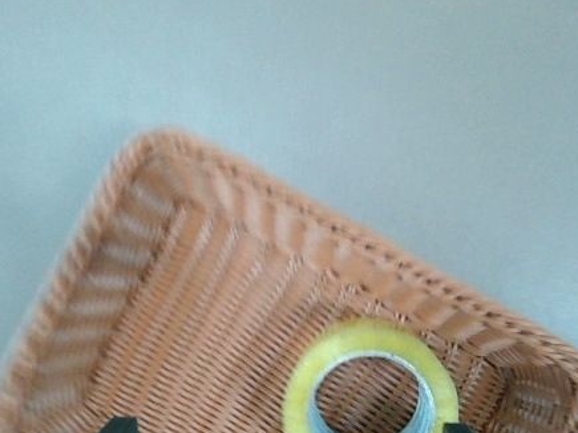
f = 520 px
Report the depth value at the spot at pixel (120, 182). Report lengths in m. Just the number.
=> 0.328
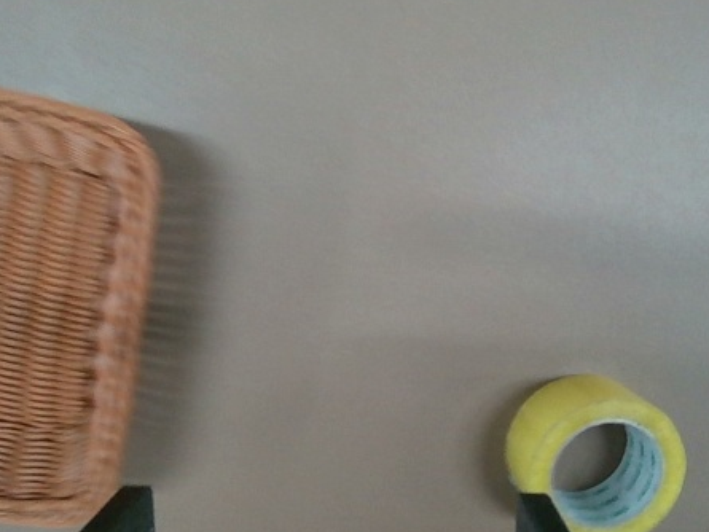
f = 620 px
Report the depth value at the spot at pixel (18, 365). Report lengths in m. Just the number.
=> 0.404
